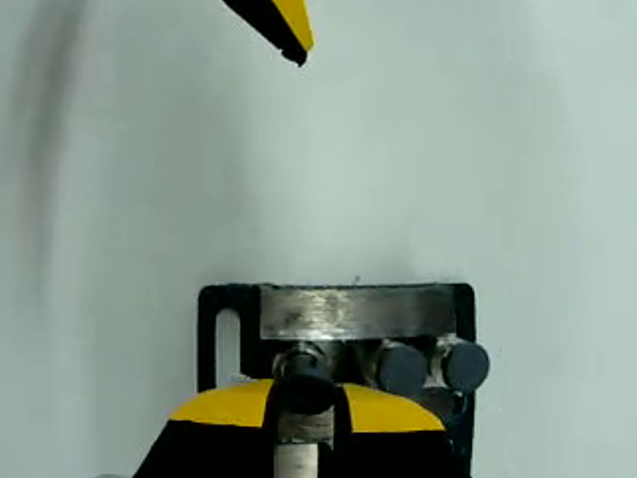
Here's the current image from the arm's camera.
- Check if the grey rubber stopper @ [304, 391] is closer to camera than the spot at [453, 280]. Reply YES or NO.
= YES
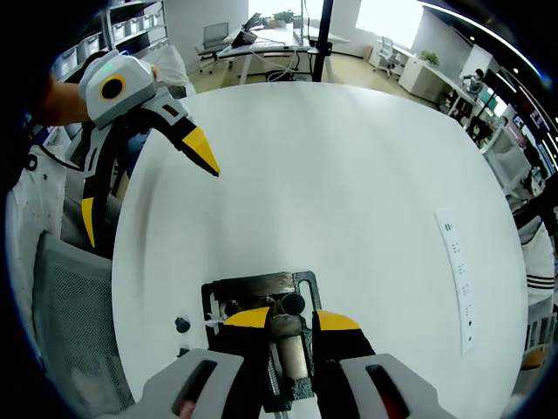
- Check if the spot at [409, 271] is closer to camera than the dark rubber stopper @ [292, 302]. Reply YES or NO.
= NO
